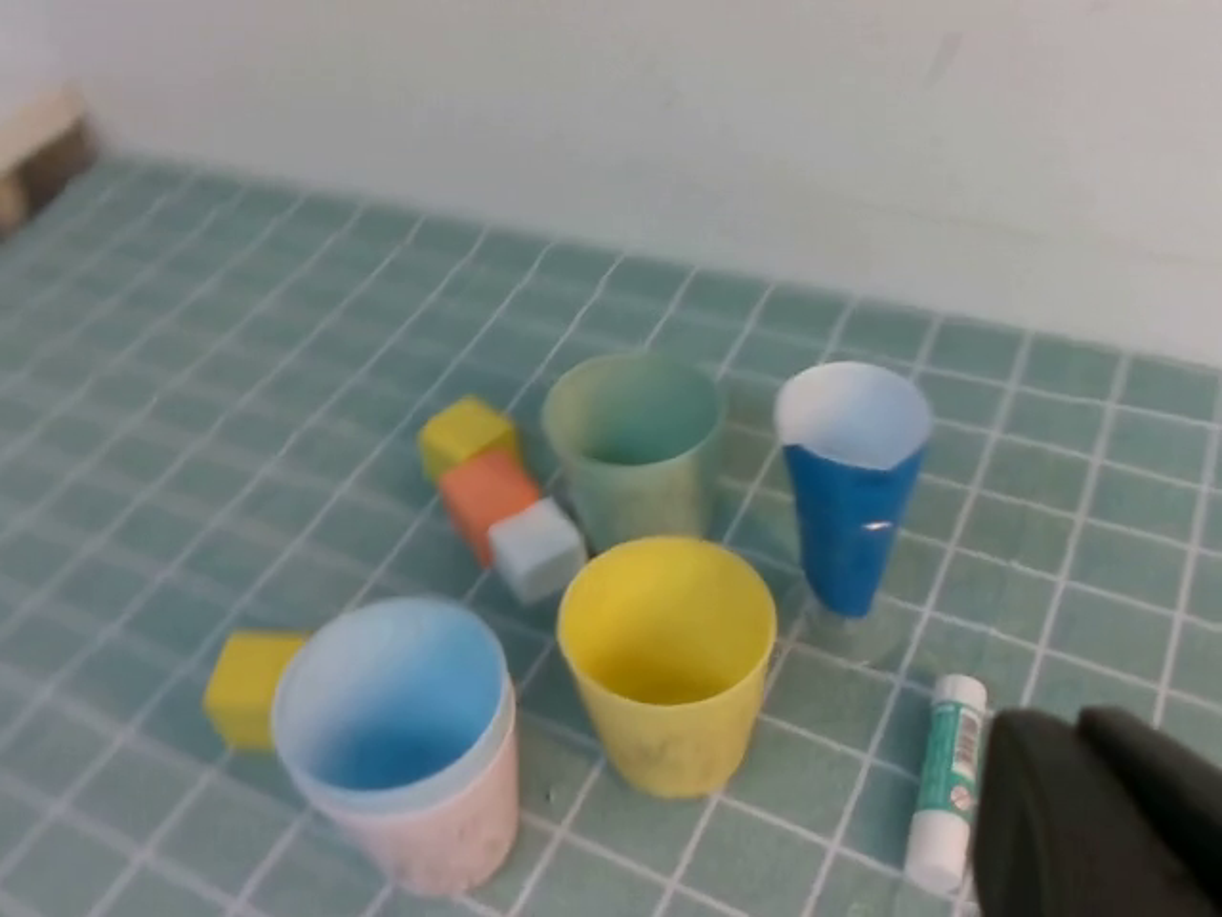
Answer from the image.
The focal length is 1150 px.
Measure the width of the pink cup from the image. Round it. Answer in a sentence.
A grasp on the pink cup requires a jaw opening of about 8 centimeters.

